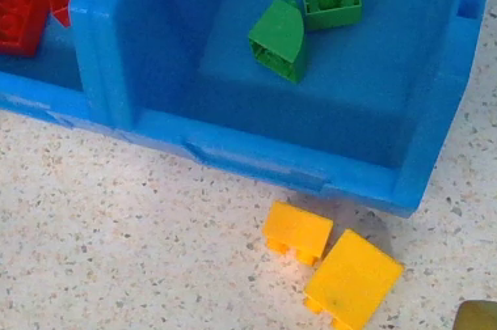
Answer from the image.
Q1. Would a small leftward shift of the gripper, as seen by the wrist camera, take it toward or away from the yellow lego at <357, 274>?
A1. away from

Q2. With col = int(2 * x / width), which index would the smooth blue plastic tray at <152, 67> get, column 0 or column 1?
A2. column 0

